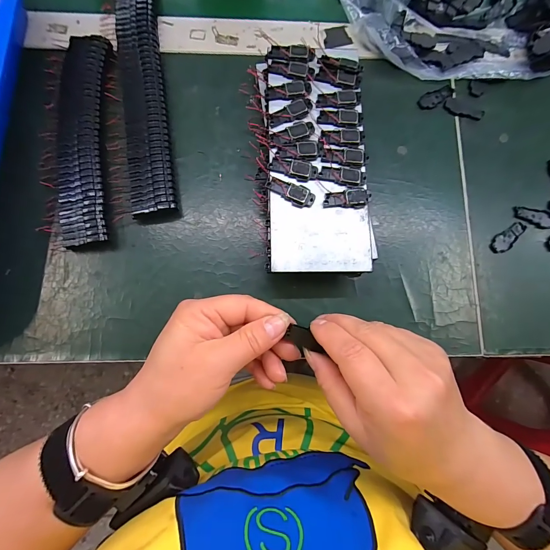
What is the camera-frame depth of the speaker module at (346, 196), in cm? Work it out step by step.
Edges: (324, 198), (369, 198)
True size across the view: about 3.6 cm
Apparent size = 369 - 324 = 45 px
Focal length: about 300 px
Depth = focal length * true size / apparent size = 300 * 3.6 / 45 = 24.0 cm
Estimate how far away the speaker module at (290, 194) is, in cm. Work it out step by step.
Edges: (267, 180), (313, 203)
True size across the view: about 4.1 cm
Apparent size = sqrt((313 - 267)^2 + (203 - 180)^2) = 51 px
Depth = focal length * true size / apparent size = 300 * 4.1 / 51 = 24.1 cm
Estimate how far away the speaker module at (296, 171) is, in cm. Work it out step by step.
Edges: (269, 163), (317, 175)
True size across the view: about 4.0 cm
Apparent size = sqrt((317 - 269)^2 + (175 - 163)^2) = 49 px
Depth = focal length * true size / apparent size = 300 * 4.0 / 49 = 24.5 cm
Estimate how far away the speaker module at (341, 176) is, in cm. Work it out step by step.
Edges: (318, 172), (365, 179)
True size across the view: about 3.9 cm
Apparent size = sqrt((365 - 318)^2 + (179 - 172)^2) = 48 px
Depth = focal length * true size / apparent size = 300 * 3.9 / 48 = 24.4 cm
